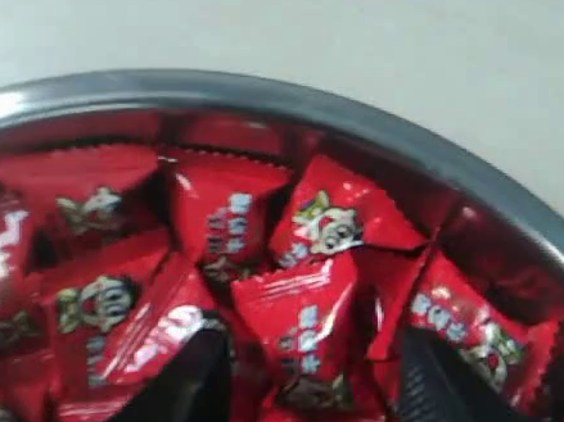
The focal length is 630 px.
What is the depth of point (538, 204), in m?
0.12
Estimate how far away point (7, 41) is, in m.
0.16
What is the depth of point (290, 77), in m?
0.17
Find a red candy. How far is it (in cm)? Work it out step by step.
Pixel: (79, 189)
Endpoints: (73, 149), (85, 248)
Apparent size = sqrt((85 - 73)^2 + (248 - 149)^2) = 100 px
Real size ≈ 2.1 cm
Distance = focal length * real size / apparent size = 630 * 2.1 / 100 = 13.2 cm
